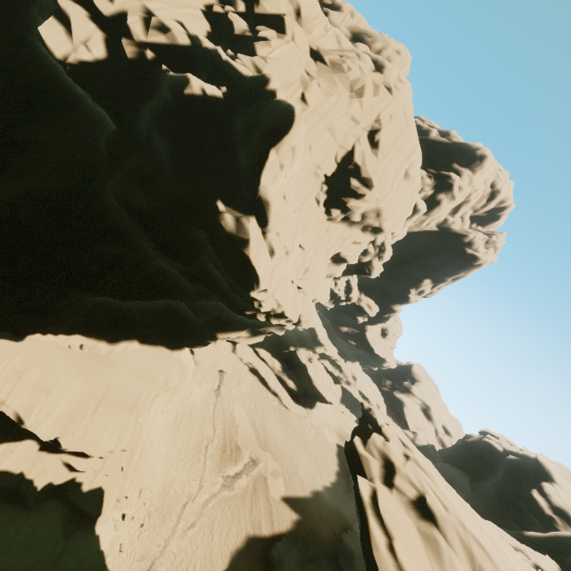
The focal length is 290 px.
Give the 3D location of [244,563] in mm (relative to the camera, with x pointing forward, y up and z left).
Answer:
(21297, -20731, 3028)

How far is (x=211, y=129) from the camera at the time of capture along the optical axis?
968 centimetres

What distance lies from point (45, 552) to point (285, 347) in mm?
34047

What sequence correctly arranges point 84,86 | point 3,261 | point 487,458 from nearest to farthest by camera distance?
point 84,86 < point 3,261 < point 487,458

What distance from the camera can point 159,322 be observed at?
81.9 feet

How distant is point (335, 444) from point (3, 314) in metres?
40.1

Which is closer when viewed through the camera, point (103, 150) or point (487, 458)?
point (103, 150)

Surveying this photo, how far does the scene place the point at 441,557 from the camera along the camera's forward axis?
8.80m

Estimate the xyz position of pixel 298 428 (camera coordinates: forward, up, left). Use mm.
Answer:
(37375, -18746, -1694)

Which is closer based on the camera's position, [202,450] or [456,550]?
[456,550]

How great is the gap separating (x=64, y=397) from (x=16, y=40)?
1759 cm

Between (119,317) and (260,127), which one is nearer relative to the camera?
(260,127)

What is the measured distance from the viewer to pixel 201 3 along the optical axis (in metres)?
15.7

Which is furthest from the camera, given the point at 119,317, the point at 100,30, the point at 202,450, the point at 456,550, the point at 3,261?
the point at 202,450

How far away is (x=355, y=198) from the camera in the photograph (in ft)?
66.3

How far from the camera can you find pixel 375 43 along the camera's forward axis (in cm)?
2781

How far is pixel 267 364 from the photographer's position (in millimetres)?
44406

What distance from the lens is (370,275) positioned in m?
34.2

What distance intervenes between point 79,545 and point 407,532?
17.9m

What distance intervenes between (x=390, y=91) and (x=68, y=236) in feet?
70.7

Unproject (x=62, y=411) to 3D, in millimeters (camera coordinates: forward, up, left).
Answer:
(16078, -7110, 12586)

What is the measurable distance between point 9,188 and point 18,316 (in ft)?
21.9

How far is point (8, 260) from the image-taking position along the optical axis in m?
11.8
